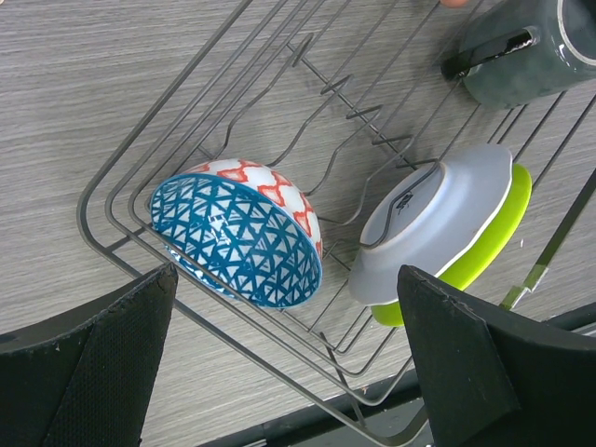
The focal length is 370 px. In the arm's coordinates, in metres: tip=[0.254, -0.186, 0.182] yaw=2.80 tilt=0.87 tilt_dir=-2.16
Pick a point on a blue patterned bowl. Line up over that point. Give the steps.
Blue patterned bowl: at (230, 228)
Going straight down, the gripper lands at: (244, 241)
Gap right in the image ~ -0.011 m
Gap up in the image ~ 0.010 m
Image right, in the arm's axes = (cos(yaw), sin(yaw)) = (cos(2.80), sin(2.80)) = (-0.942, 0.335)
Image up, in the arm's axes = (-sin(yaw), cos(yaw)) = (-0.335, -0.942)
Move = gap right * image right + gap up * image up = -0.011 * (-0.942, 0.335) + 0.010 * (-0.335, -0.942) = (0.007, -0.013) m
New position = tip + move = (0.254, -0.186) + (0.007, -0.013) = (0.261, -0.199) m
Distance to move = sqrt(0.007**2 + (-0.013)**2) = 0.015 m
Lined up before the move (within 0.02 m)? 0.015 < 0.02, so yes
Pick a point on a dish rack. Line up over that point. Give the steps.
Dish rack: at (392, 135)
Going straight down, the gripper lands at: (244, 241)
Gap right in the image ~ 0.142 m
Gap up in the image ~ 0.093 m
Image right, in the arm's axes = (cos(yaw), sin(yaw)) = (cos(2.80), sin(2.80)) = (-0.942, 0.335)
Image up, in the arm's axes = (-sin(yaw), cos(yaw)) = (-0.335, -0.942)
Move = gap right * image right + gap up * image up = 0.142 * (-0.942, 0.335) + 0.093 * (-0.335, -0.942) = (-0.165, -0.040) m
New position = tip + move = (0.254, -0.186) + (-0.165, -0.040) = (0.089, -0.226) m
Distance to move = sqrt((-0.165)**2 + (-0.040)**2) = 0.170 m
Lined up before the move (within 0.02 m)? 0.170 >= 0.02, so no
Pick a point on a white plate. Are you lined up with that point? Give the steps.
White plate: at (438, 223)
Going straight down, the gripper lands at: (244, 241)
Gap right in the image ~ 0.104 m
Gap up in the image ~ 0.016 m
Image right, in the arm's axes = (cos(yaw), sin(yaw)) = (cos(2.80), sin(2.80)) = (-0.942, 0.335)
Image up, in the arm's axes = (-sin(yaw), cos(yaw)) = (-0.335, -0.942)
Move = gap right * image right + gap up * image up = 0.104 * (-0.942, 0.335) + 0.016 * (-0.335, -0.942) = (-0.103, 0.020) m
New position = tip + move = (0.254, -0.186) + (-0.103, 0.020) = (0.151, -0.166) m
Distance to move = sqrt((-0.103)**2 + 0.020**2) = 0.105 m
Lined up (within 0.02 m)? 0.105 >= 0.02, so no
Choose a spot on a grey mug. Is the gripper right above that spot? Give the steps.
Grey mug: at (526, 50)
Going straight down, the gripper lands at: (244, 241)
Gap right in the image ~ 0.197 m
Gap up in the image ~ 0.140 m
Image right, in the arm's axes = (cos(yaw), sin(yaw)) = (cos(2.80), sin(2.80)) = (-0.942, 0.335)
Image up, in the arm's axes = (-sin(yaw), cos(yaw)) = (-0.335, -0.942)
Move = gap right * image right + gap up * image up = 0.197 * (-0.942, 0.335) + 0.140 * (-0.335, -0.942) = (-0.232, -0.066) m
New position = tip + move = (0.254, -0.186) + (-0.232, -0.066) = (0.022, -0.252) m
Distance to move = sqrt((-0.232)**2 + (-0.066)**2) = 0.241 m
Lined up (within 0.02 m)? 0.241 >= 0.02, so no
